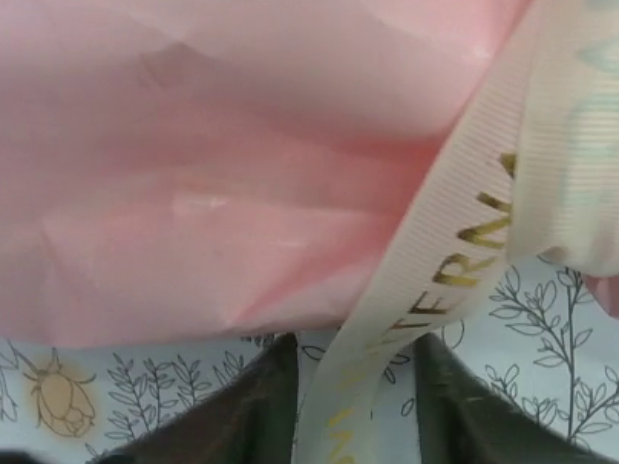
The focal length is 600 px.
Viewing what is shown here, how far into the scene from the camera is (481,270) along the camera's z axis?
9.7 cm

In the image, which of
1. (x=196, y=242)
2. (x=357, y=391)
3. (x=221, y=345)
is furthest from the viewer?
(x=221, y=345)

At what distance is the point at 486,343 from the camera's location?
0.146 m

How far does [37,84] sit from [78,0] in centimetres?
1.7

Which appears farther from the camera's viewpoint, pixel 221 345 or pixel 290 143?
pixel 221 345

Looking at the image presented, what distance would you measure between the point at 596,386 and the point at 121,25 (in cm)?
12.9

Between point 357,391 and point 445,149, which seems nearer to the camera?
point 445,149

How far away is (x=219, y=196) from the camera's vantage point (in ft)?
0.359

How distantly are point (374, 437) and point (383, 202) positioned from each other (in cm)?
8.0

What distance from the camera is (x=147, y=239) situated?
111 mm

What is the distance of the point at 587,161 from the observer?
0.083 metres

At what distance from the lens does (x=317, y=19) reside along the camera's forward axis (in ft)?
0.282

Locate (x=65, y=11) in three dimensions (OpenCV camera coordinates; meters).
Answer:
(-0.035, -0.031, 0.091)

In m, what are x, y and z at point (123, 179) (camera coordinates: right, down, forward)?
(-0.033, -0.009, 0.110)

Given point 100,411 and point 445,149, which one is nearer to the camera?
point 445,149

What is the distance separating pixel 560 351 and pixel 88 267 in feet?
0.356

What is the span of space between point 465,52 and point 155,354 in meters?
0.117

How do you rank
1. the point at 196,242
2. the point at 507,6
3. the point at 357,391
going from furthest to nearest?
the point at 357,391
the point at 196,242
the point at 507,6

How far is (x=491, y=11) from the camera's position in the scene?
0.278ft

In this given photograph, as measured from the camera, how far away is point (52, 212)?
0.113 m

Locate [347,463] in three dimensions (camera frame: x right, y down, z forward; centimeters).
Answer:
(0.9, 5.8, 14.7)

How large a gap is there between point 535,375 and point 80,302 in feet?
0.346

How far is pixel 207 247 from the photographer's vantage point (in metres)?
0.110
